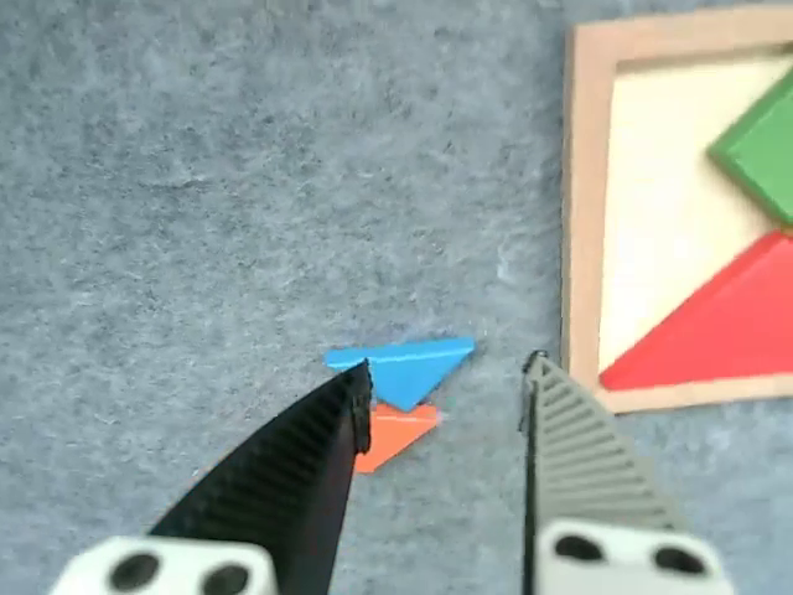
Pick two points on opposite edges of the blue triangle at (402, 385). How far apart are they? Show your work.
Actual span: about 2.3 cm
Edge pixels: (399, 343), (405, 410)
Apparent span = sqrt((405 - 399)^2 + (410 - 343)^2) = 67 px
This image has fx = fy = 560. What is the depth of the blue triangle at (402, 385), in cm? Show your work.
Depth = focal length * actual span / apparent span = 560 * 2.3 / 67 = 19.2 cm
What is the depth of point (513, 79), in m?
0.15
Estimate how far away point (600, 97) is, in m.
0.14
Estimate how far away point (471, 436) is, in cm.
20.2
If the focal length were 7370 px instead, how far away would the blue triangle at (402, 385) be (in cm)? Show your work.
Depth = focal length * actual span / apparent span = 7370 * 2.3 / 67 = 253.0 cm
